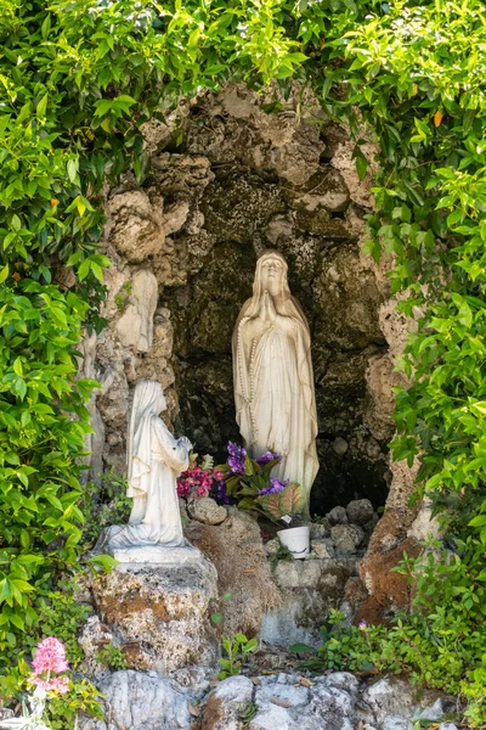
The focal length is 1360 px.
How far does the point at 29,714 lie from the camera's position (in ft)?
22.3

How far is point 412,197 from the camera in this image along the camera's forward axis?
7477mm

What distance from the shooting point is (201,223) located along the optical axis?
9.20m

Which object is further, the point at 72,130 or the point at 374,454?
the point at 374,454

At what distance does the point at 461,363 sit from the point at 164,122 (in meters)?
2.23

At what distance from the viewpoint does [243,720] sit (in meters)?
6.84

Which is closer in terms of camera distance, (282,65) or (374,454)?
(282,65)

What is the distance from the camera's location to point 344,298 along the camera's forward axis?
941 centimetres

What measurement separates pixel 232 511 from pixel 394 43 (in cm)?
306

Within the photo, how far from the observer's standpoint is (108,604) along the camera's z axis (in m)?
7.41

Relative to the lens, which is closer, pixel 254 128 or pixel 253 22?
pixel 253 22

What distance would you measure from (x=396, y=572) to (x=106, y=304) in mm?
2388

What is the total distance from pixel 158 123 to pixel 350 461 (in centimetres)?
280

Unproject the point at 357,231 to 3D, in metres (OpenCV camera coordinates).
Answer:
(0.74, -0.86, 8.79)

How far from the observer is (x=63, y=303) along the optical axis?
285 inches

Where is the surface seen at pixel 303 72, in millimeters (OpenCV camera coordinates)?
(335, -1628, 7559)

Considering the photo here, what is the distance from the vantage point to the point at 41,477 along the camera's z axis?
7277 millimetres

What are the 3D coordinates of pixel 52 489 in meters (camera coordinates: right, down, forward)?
(-0.99, 0.65, 7.10)

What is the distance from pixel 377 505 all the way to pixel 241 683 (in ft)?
8.59

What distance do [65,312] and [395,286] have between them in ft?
6.05

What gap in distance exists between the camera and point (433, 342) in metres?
7.19
